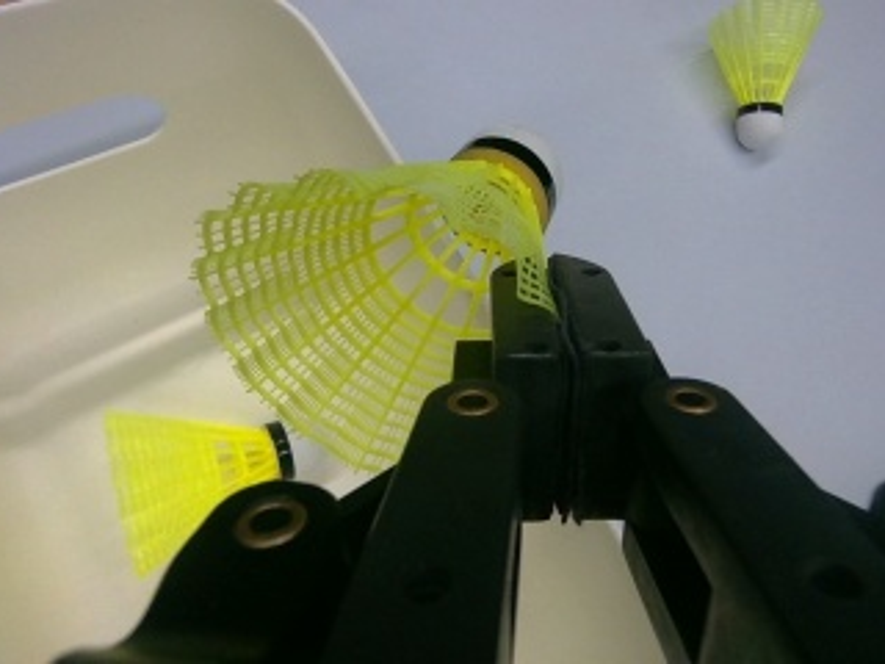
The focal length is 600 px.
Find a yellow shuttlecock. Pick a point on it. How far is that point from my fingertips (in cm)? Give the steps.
Where the fingertips would meet: pixel (529, 306), depth ≈ 10.8 cm
Yellow shuttlecock: pixel (761, 31), depth ≈ 34.9 cm
Ahead = object depth - fingertip depth = 34.9 - 10.8 = 24.1 cm
Right of the fingertips ≈ 14.7 cm
Down from the fingertips ≈ -17.1 cm
Straight-line distance = √(ahead² + right² + down²) = √(24.1² + 14.7² + (-17.1)²) = 33.0 cm
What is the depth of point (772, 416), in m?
0.329
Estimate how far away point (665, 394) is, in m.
0.080
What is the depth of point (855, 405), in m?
0.342
